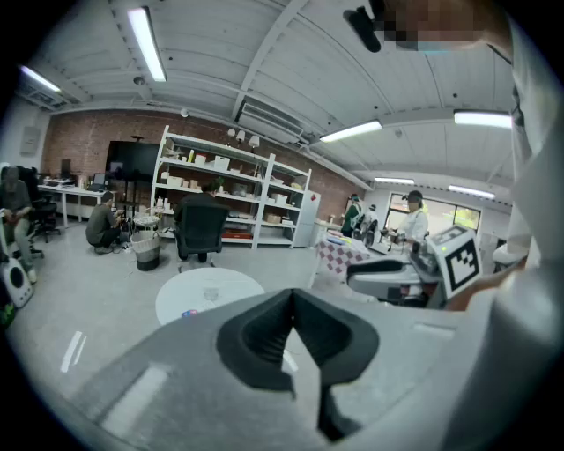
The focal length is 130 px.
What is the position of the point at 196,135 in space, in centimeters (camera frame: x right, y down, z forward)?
(-179.4, -178.0, 207.2)

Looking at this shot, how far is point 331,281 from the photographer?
2.032 metres

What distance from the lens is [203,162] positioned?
1935 mm

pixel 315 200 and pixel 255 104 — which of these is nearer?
pixel 255 104

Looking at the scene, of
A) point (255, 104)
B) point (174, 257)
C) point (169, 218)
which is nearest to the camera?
point (174, 257)

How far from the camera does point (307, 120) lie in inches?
84.31

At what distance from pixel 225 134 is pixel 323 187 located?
3.002 metres

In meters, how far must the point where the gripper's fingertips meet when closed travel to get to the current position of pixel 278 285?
1.791

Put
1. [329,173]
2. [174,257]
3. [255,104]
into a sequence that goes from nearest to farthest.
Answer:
[174,257] → [255,104] → [329,173]

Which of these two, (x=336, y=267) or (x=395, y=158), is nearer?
(x=336, y=267)

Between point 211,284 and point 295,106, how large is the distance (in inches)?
107.86

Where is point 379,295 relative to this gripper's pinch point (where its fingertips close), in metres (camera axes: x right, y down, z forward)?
(0.119, 0.044, 0.035)

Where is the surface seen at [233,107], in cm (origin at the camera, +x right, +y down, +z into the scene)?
(-105.3, -232.7, 205.6)

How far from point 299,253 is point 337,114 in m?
2.873

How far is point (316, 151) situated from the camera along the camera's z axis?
3.466 meters

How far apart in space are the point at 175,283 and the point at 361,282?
28.41 inches

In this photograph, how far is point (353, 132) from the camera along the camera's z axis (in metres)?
1.730

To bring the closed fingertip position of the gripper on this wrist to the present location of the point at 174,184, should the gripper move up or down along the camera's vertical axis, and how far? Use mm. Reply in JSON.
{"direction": "up", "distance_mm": 699}

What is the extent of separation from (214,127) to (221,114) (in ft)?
1.364

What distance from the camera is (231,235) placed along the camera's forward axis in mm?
2477

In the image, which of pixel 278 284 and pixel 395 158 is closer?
pixel 278 284

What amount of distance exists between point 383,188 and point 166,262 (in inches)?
258.97

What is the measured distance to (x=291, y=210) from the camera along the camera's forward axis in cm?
326.5

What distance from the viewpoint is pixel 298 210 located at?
9.945 feet

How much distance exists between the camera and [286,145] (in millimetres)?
2884

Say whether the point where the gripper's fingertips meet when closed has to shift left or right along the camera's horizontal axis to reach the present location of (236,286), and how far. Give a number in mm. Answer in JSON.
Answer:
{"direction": "left", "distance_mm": 264}

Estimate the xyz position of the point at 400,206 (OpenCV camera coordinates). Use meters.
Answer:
(4.315, -0.651, 4.069)
